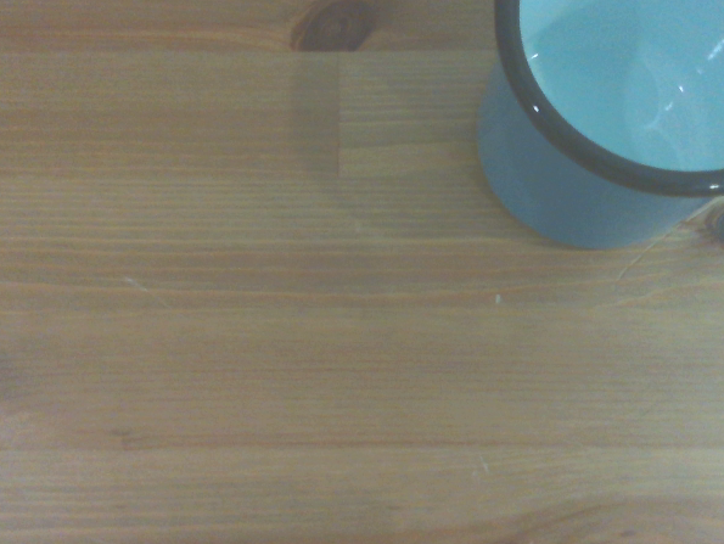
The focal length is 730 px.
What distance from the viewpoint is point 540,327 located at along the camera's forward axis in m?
0.24

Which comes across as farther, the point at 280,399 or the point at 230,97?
the point at 230,97

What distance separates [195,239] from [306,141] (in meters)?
0.05

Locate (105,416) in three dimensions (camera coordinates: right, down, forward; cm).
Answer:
(-8.4, 4.7, 24.2)

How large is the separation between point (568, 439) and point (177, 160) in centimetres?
16.2

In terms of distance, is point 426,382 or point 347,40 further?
point 347,40

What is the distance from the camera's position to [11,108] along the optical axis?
0.26 metres

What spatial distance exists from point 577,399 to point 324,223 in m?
0.10

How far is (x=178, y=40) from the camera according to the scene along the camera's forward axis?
26.6 cm

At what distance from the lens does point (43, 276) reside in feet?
0.82

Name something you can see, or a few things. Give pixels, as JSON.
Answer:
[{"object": "mug", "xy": [613, 121]}]

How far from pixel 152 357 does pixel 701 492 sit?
183 mm

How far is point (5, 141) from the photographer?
260 millimetres

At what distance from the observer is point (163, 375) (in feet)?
0.80

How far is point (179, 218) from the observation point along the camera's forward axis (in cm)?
25.4

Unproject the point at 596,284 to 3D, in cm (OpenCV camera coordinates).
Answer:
(7.9, 0.4, 24.7)

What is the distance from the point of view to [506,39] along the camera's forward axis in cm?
18.5

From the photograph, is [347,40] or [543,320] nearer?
[543,320]
